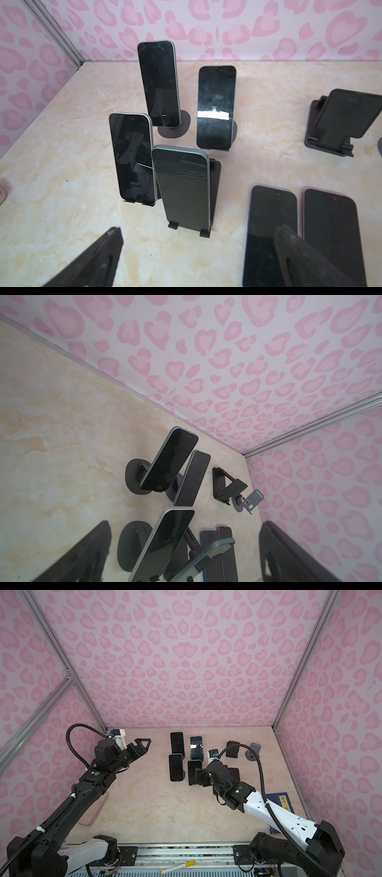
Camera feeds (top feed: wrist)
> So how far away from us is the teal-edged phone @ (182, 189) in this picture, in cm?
21.1 centimetres
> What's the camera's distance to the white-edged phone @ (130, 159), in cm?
26.4 centimetres
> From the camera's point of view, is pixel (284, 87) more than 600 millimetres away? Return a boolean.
False
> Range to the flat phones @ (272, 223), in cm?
24.7 centimetres
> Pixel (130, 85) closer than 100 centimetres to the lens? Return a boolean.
True
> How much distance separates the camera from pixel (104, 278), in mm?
82 millimetres
